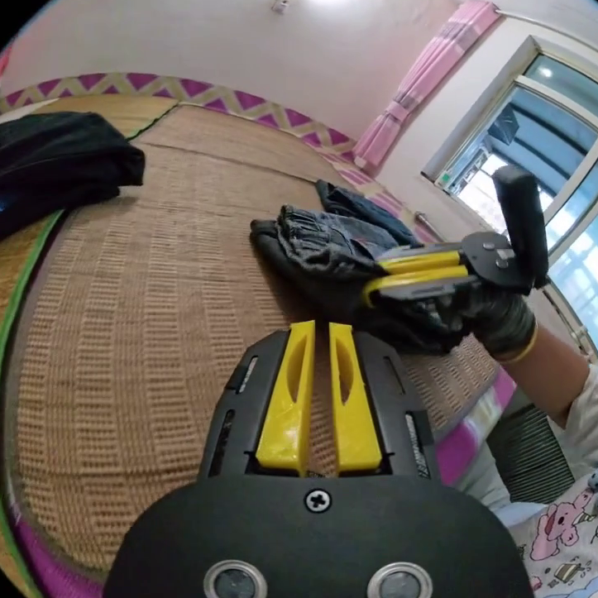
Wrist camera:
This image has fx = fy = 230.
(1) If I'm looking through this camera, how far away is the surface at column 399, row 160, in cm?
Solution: 145.5
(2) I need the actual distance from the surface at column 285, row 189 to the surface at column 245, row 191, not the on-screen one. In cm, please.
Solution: 13.4
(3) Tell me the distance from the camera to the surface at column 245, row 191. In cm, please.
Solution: 43.3
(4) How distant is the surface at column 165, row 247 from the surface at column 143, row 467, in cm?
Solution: 21.7
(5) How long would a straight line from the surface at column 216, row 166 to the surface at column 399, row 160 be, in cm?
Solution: 151.7
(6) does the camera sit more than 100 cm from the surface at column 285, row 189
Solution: No
